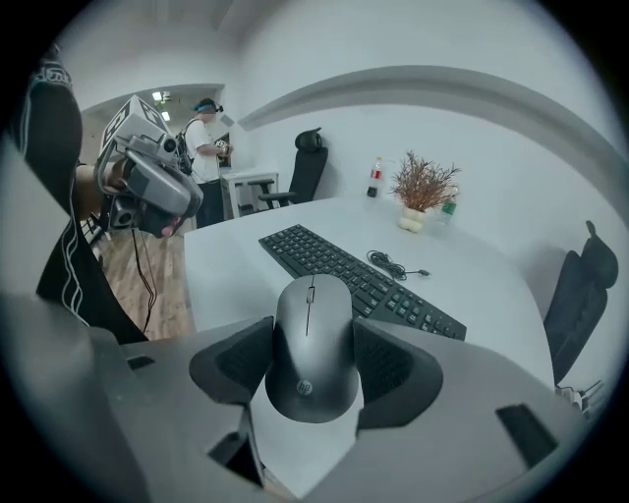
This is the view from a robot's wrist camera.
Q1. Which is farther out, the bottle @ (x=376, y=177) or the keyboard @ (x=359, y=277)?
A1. bottle

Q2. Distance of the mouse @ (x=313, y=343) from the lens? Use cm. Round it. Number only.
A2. 8

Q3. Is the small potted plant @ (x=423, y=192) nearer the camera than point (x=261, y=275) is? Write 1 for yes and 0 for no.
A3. 0

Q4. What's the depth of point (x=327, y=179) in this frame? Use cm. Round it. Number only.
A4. 113

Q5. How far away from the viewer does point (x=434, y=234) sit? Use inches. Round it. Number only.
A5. 20

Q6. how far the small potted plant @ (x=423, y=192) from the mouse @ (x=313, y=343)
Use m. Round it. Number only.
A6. 0.54

